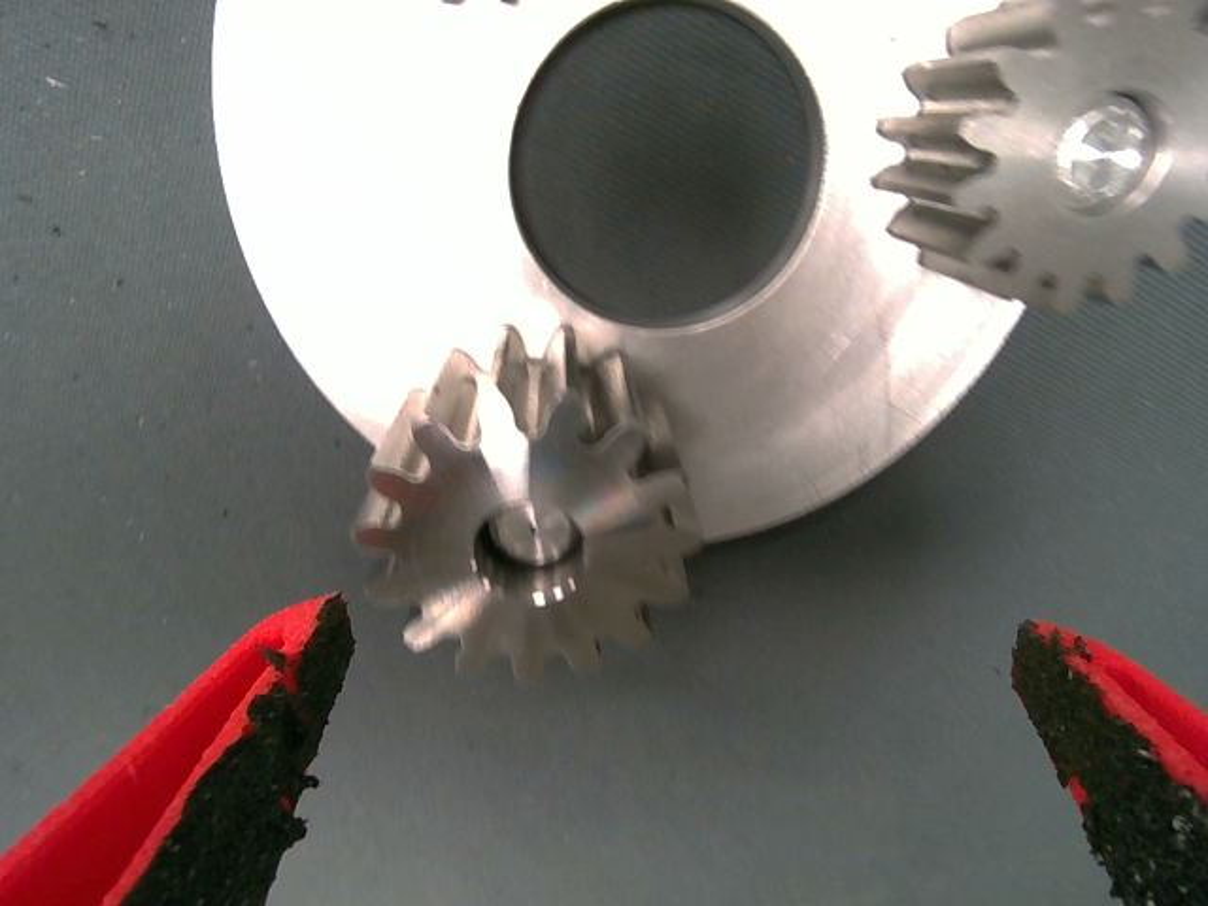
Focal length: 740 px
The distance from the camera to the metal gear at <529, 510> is 10.5 cm.
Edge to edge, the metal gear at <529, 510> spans 4.6 cm.
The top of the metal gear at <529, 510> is 3.8 cm above the table.
